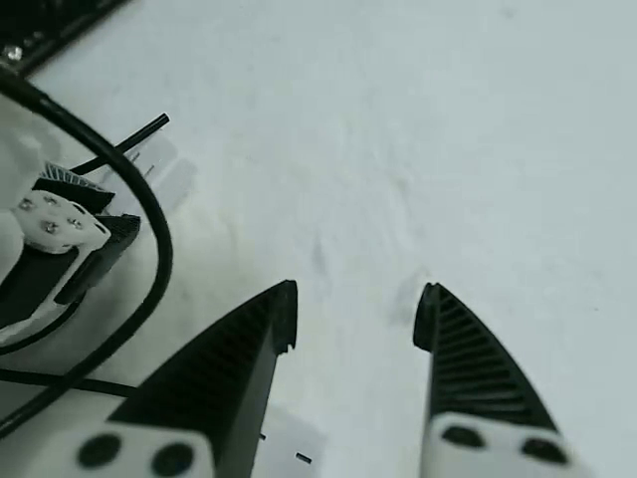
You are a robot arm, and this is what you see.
What is the distance between the camera and the surface at column 309, row 230?
Answer: ~23.2 cm
Guess how far the surface at column 44, row 76 is from the lens.
Answer: ~25.3 cm
Which lies at the greater depth: the surface at column 276, row 111 or the surface at column 182, row 462?
Answer: The surface at column 276, row 111
Tell me the distance from the viewpoint to the surface at column 470, row 280.
Answer: ~22.5 cm
What's the distance to the surface at column 487, row 290 from the camera position?
Answer: ~22.4 cm
In this picture, how far from the camera is the surface at column 517, row 283?
Answer: ~22.5 cm
Estimate the distance that separates the surface at column 309, row 230 and the surface at column 470, row 280.
Answer: ~8.5 cm
